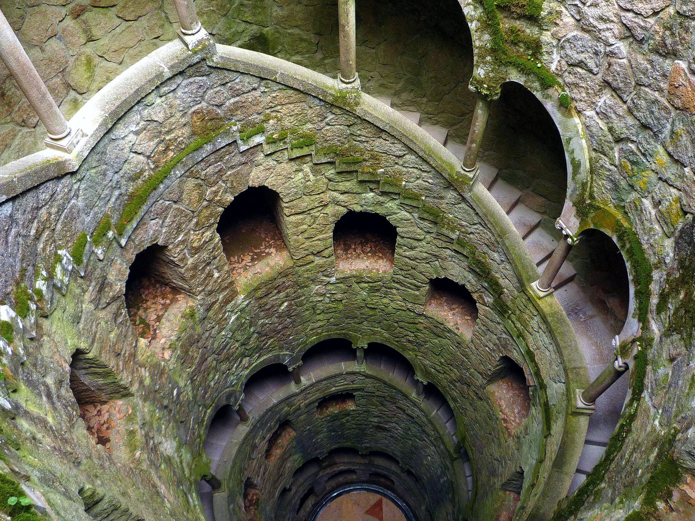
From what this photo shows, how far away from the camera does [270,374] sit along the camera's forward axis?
1042cm

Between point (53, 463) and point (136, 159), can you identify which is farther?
point (136, 159)

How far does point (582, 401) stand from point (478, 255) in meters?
2.41

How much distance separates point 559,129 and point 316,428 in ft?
28.7

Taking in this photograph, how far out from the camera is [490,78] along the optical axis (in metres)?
5.62

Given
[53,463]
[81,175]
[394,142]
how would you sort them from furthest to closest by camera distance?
[394,142] → [81,175] → [53,463]

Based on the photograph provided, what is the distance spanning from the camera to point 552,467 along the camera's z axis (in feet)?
19.3

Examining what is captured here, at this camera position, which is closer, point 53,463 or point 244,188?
point 53,463

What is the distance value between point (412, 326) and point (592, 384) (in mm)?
4037

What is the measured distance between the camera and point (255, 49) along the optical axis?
23.7ft

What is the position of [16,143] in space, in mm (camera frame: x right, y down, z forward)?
(-3647, -1289, 5504)

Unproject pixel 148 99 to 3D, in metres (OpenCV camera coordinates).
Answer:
(-2.10, -1.71, 5.26)

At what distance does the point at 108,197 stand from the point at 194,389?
136 inches

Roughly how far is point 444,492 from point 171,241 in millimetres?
8383

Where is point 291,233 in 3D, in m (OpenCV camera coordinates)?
(-0.87, -0.41, 7.72)

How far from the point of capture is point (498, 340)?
775 centimetres

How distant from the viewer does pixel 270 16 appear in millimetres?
6995

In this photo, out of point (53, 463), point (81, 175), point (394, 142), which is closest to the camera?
point (53, 463)

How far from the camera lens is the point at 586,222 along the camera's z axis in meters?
5.70

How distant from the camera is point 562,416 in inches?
246

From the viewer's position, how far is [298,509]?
13.1 m

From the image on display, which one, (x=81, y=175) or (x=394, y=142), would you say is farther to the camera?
(x=394, y=142)

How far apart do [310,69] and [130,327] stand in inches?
165
